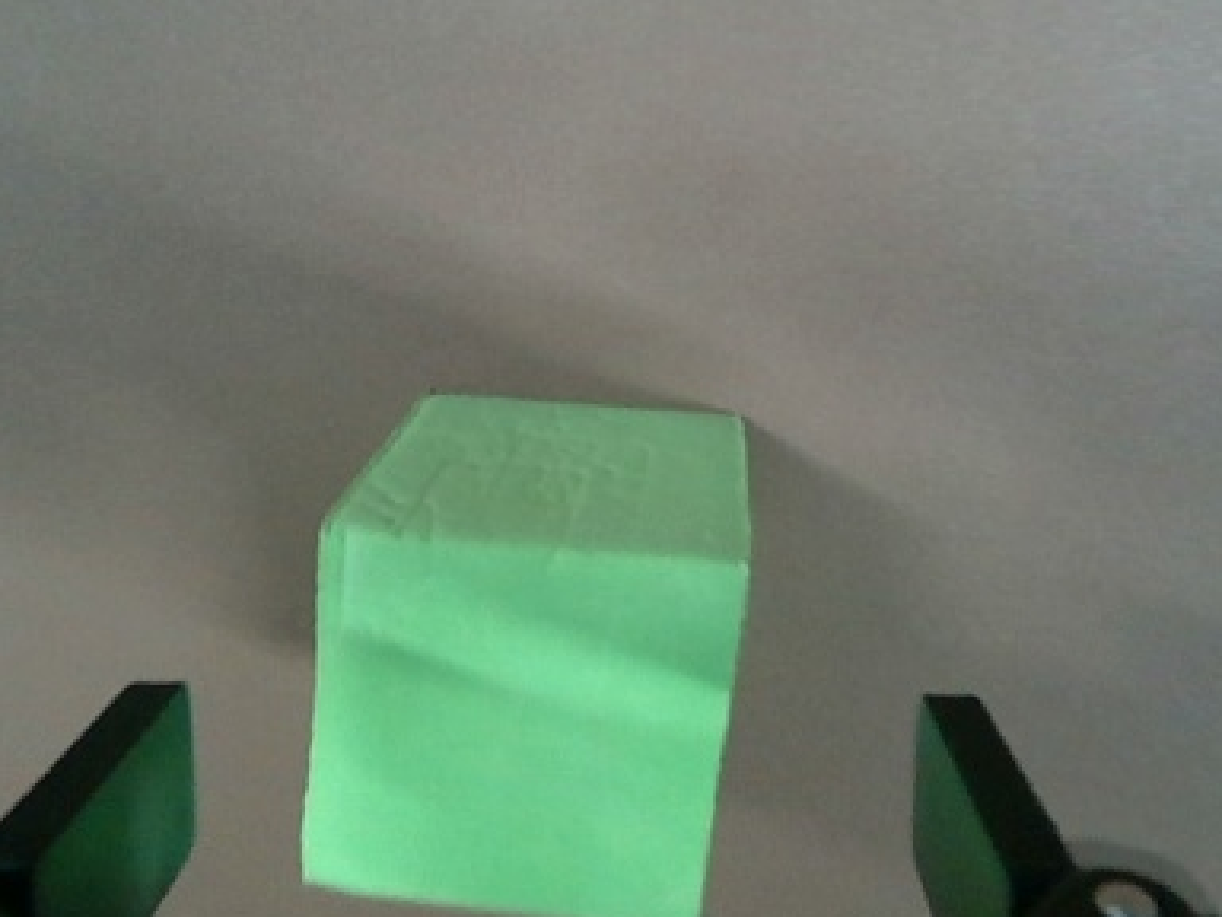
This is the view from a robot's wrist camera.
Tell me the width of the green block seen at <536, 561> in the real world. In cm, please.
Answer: About 5.5 centimetres.
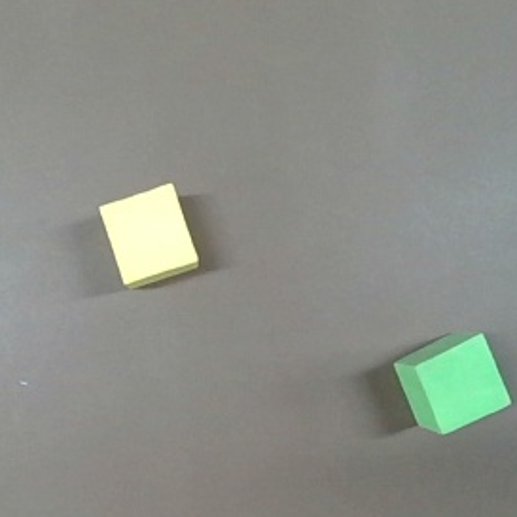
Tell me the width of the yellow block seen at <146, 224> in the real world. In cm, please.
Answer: About 6.0 centimetres.
